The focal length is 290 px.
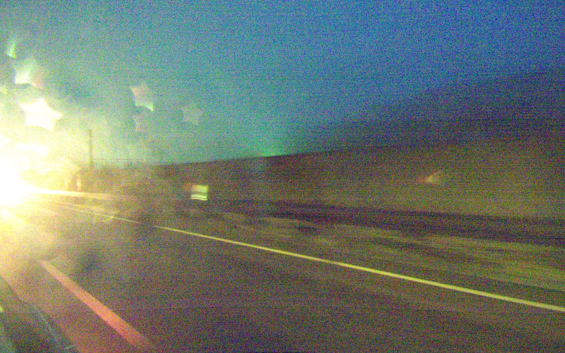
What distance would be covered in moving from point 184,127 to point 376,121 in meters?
5.07

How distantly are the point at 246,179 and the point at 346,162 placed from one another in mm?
3750

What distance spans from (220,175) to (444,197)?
24.3ft

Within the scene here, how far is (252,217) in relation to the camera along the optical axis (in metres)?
9.79

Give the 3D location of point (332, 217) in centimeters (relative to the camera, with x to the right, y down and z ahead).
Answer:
(129, 97, 693)

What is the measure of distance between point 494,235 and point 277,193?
5.58m

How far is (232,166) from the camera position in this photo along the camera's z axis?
10.5 metres

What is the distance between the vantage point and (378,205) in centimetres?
692

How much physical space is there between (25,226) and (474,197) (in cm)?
1307

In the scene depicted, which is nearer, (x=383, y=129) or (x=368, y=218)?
(x=368, y=218)

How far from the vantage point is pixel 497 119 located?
5.41 metres

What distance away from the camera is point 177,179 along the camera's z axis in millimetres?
12966

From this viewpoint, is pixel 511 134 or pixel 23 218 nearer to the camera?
pixel 511 134

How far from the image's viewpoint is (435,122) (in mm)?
6048

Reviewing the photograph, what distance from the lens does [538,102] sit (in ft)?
16.5

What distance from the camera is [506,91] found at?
5.30 m

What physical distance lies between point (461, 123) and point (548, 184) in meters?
1.70

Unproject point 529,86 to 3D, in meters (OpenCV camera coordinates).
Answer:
(4.41, -1.53, 5.16)

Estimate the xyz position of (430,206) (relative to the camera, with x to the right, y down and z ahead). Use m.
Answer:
(3.22, 0.64, 6.19)

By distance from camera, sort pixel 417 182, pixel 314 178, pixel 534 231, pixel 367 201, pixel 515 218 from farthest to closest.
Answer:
pixel 314 178
pixel 367 201
pixel 417 182
pixel 515 218
pixel 534 231

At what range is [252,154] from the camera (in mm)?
9845

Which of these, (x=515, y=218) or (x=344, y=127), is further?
(x=344, y=127)

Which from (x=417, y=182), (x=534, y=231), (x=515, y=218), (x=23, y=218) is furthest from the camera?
(x=23, y=218)
